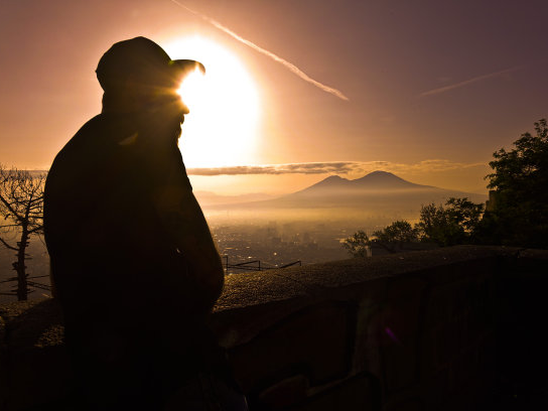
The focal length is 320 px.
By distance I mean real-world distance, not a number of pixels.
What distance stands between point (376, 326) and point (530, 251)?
192 cm

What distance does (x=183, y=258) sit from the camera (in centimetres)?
104

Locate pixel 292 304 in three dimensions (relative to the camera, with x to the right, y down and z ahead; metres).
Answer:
(0.10, 0.50, 1.62)

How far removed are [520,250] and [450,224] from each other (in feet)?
94.7

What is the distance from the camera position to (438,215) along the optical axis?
49.7 m

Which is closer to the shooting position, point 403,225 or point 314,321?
point 314,321

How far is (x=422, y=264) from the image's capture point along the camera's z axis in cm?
227

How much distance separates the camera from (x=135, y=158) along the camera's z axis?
102cm

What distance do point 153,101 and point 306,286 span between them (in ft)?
3.92

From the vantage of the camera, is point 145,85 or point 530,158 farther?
point 530,158

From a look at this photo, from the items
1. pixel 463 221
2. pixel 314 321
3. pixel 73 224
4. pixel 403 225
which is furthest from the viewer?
pixel 403 225

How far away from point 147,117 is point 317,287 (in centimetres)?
119

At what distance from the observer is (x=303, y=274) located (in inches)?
80.8

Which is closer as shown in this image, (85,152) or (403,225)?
(85,152)

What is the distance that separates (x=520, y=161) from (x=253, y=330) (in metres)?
32.4

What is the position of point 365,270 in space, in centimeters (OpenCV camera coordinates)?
(61, 44, 212)

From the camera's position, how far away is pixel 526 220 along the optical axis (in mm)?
23419

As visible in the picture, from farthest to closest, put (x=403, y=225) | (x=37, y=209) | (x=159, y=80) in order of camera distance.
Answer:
1. (x=403, y=225)
2. (x=37, y=209)
3. (x=159, y=80)

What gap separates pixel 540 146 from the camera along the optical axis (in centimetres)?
2516

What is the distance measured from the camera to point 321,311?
1.75 metres

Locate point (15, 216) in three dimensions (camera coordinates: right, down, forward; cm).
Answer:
(-1801, 75, 2292)

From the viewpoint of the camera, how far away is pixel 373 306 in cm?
194

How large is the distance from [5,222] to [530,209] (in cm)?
3861
